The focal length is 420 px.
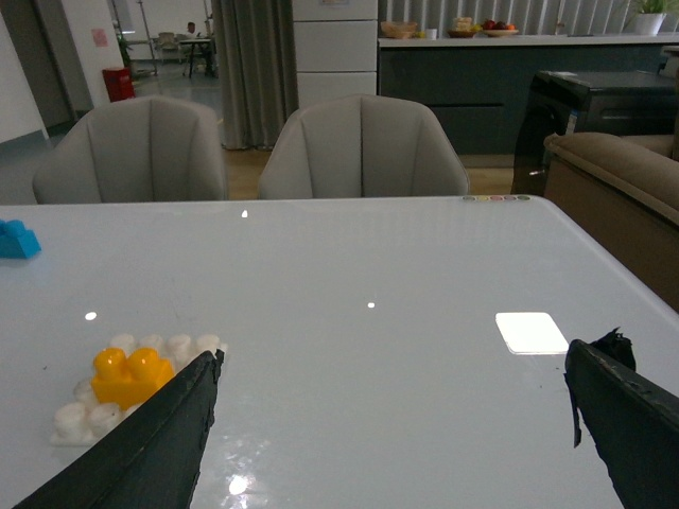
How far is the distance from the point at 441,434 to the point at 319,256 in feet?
1.164

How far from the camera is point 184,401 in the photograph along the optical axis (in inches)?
3.20

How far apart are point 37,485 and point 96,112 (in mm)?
919

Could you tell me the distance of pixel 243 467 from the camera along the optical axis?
0.354 meters

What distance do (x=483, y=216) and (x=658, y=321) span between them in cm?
34.1

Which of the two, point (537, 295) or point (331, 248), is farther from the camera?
point (331, 248)

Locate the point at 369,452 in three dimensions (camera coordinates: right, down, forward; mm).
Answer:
(26, 168, 366)

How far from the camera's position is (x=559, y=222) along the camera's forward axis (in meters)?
0.764

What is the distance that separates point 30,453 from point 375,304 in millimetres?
386

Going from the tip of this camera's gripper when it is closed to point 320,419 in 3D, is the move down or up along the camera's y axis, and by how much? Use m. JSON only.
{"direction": "down", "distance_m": 0.128}

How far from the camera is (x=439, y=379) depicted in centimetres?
44.0

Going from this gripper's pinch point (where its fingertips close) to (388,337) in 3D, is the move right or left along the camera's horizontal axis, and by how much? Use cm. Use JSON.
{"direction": "right", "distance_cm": 5.0}

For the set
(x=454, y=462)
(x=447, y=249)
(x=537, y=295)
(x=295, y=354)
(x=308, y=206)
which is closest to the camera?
(x=454, y=462)

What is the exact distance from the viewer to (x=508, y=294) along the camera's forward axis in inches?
22.49

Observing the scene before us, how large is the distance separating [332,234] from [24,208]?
2.063ft

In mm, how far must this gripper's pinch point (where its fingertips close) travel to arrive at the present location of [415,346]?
399

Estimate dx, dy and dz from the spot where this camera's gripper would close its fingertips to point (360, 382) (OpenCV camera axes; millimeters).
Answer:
(13, 104, 335)

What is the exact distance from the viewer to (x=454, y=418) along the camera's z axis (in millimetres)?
396

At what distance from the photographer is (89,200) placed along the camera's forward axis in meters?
1.032

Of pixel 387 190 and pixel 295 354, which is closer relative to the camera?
pixel 295 354

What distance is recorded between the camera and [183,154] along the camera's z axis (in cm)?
98.6

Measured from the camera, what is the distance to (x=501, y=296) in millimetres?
567

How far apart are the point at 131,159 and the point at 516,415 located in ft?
3.298

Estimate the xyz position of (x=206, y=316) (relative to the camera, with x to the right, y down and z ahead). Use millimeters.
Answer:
(-170, 72, 537)

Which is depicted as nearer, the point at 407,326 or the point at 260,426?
the point at 260,426

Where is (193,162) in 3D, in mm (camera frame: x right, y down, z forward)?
(-336, -223, 968)

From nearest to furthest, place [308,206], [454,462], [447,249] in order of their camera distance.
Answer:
[454,462], [447,249], [308,206]
